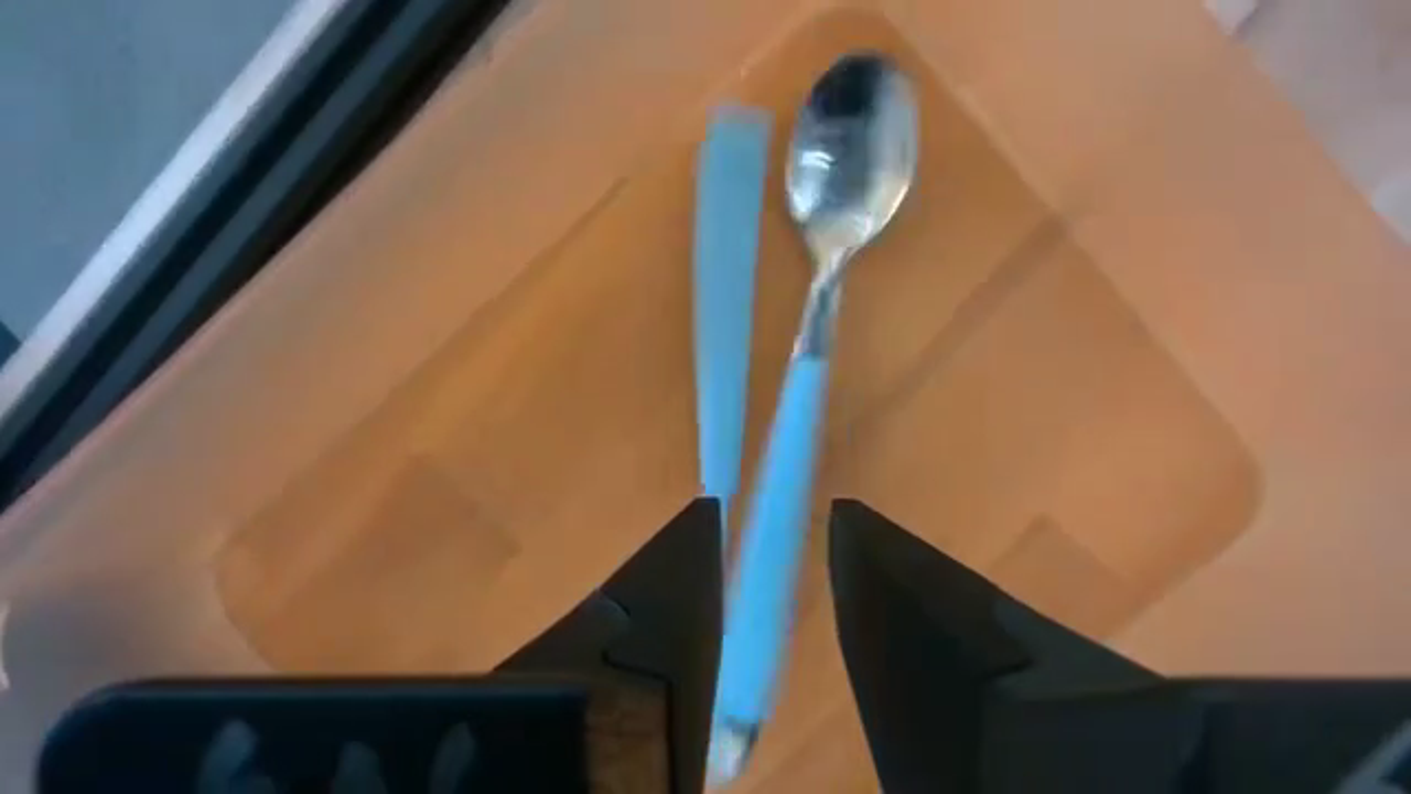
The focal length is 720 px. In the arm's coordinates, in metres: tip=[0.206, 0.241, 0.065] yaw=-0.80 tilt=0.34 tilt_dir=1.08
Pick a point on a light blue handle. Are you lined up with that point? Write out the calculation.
Light blue handle: pixel (777, 521)
Spot straight below the gripper: (782, 475)
Offset right in the image ≈ -0.001 m
Offset up in the image ≈ -0.011 m
Image right, in the arm's axes = (cos(yaw), sin(yaw)) = (cos(-0.80), sin(-0.80)) = (0.697, -0.717)
Image up, in the arm's axes = (-sin(yaw), cos(yaw)) = (0.717, 0.697)
Move = offset right · image right + offset up · image up = -0.001 · (0.697, -0.717) + (-0.011) · (0.717, 0.697) = (-0.009, -0.007) m
New position = tip + move = (0.206, 0.241) + (-0.009, -0.007) = (0.197, 0.234) m
Distance to move = √((-0.009)² + (-0.007)²) = 0.011 m
Lined up (within 0.02 m)? 0.011 < 0.02, so yes
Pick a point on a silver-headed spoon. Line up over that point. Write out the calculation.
Silver-headed spoon: pixel (849, 173)
Spot straight below the gripper: (782, 475)
Offset right in the image ≈ 0.015 m
Offset up in the image ≈ 0.070 m
Image right, in the arm's axes = (cos(yaw), sin(yaw)) = (cos(-0.80), sin(-0.80)) = (0.697, -0.717)
Image up, in the arm's axes = (-sin(yaw), cos(yaw)) = (0.717, 0.697)
Move = offset right · image right + offset up · image up = 0.015 · (0.697, -0.717) + 0.070 · (0.717, 0.697) = (0.061, 0.038) m
New position = tip + move = (0.206, 0.241) + (0.061, 0.038) = (0.267, 0.279) m
Distance to move = √(0.061² + 0.038²) = 0.072 m
Already lined up (within 0.02 m)? 0.072 ≥ 0.02, so no
